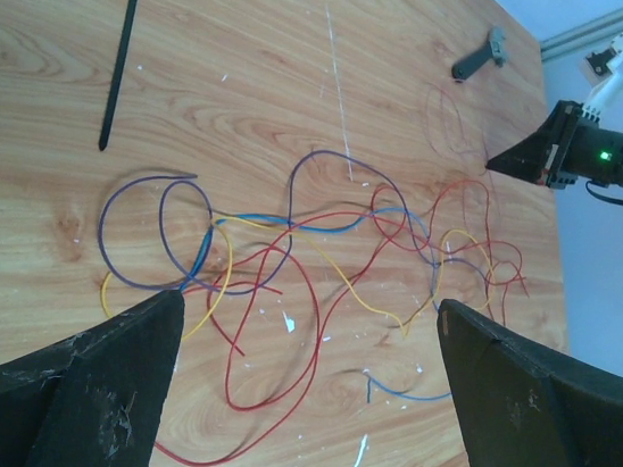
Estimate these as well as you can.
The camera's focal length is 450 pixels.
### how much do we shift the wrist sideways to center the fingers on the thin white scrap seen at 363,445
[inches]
1.8 in right

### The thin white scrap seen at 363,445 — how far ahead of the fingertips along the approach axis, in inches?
1.4 in

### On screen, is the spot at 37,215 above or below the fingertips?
above

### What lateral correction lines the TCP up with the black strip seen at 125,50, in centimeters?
12.0 cm left

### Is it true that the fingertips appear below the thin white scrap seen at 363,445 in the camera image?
no

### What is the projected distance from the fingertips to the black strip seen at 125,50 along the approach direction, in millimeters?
190 mm

